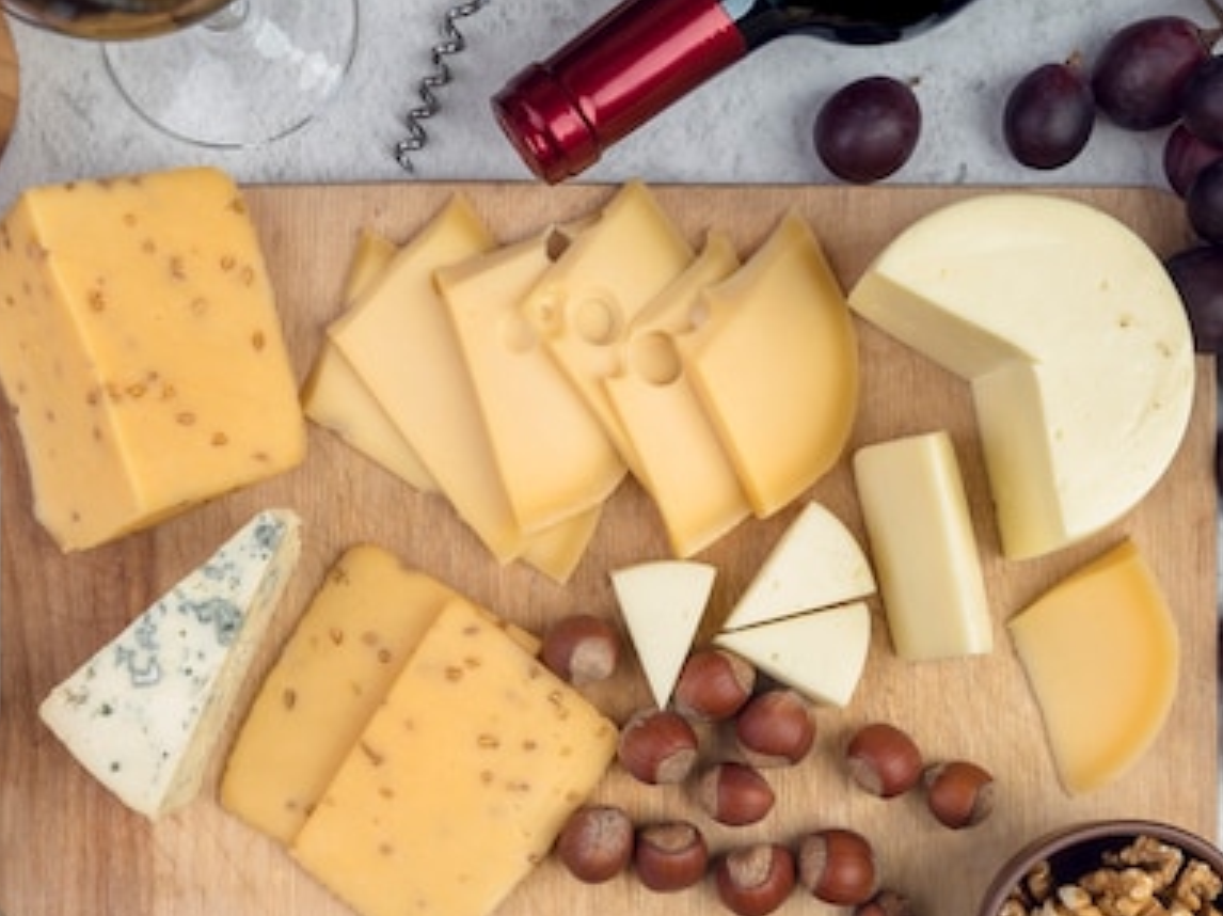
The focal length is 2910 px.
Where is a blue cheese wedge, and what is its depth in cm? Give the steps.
Pixel: (177, 670)
Opposite edges: (97, 779), (292, 514)
Size in the image = √((292 − 97)² + (779 − 514)²) = 329 px
Real size ≈ 8.3 cm
Distance = focal length × real size ÷ size in the image = 2910 × 8.3 ÷ 329 = 73.4 cm
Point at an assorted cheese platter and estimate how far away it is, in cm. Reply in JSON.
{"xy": [363, 501], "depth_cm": 75.5}
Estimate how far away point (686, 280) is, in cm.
73.1
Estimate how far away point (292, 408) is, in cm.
73.9
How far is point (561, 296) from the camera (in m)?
0.726
